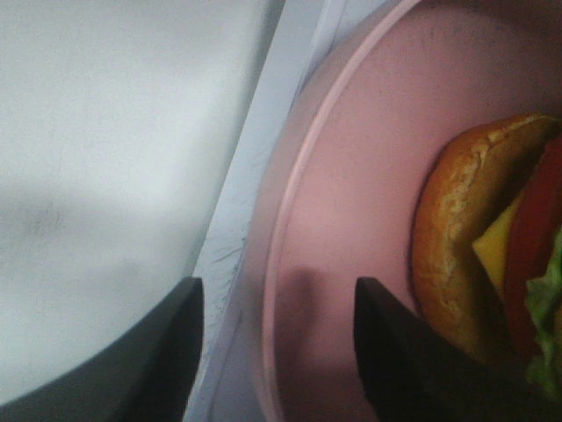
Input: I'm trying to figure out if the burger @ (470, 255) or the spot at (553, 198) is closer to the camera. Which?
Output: spot at (553, 198)
